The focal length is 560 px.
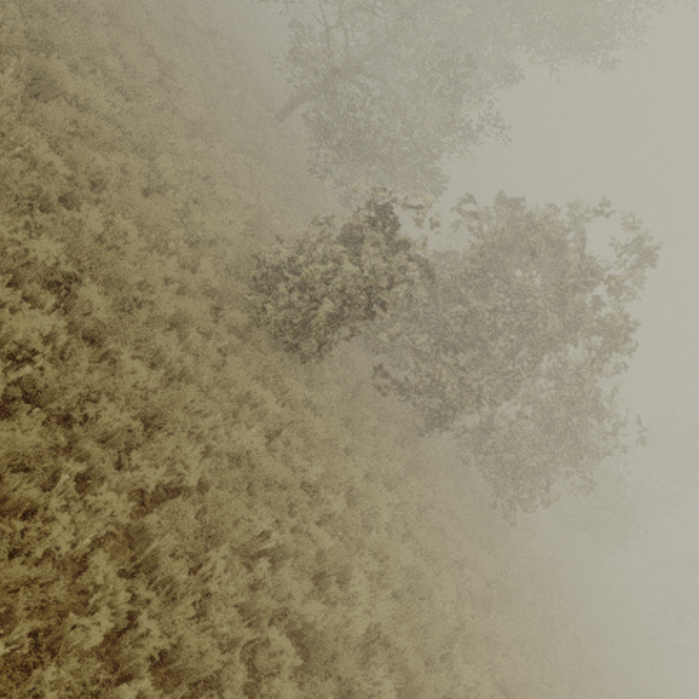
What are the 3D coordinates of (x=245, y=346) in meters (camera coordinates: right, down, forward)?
(-1.74, -0.02, 10.06)

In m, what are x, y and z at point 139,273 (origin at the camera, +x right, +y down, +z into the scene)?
(-2.98, -1.07, 8.73)

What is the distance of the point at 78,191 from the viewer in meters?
9.04

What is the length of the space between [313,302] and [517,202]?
872 cm

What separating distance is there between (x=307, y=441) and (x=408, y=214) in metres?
34.6

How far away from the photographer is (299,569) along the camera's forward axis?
316 inches

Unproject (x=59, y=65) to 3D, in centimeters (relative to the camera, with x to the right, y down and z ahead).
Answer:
(-456, -453, 1010)

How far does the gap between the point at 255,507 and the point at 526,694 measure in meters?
7.94

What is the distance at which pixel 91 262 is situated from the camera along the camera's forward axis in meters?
7.74

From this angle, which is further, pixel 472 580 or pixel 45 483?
pixel 472 580

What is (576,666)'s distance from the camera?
15068 millimetres

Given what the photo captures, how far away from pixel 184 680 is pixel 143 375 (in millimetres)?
3486

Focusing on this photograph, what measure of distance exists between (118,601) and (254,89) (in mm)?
21685

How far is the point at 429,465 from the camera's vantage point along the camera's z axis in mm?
14227

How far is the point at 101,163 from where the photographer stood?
380 inches

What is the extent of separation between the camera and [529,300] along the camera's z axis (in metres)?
11.5

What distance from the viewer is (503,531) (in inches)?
657

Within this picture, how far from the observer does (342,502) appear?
9.14 metres

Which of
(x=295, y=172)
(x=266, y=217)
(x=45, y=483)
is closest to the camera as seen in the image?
(x=45, y=483)

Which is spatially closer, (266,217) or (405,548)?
(405,548)

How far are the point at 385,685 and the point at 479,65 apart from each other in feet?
83.7

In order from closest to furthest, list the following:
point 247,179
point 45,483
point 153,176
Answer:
point 45,483
point 153,176
point 247,179

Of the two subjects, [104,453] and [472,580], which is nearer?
[104,453]
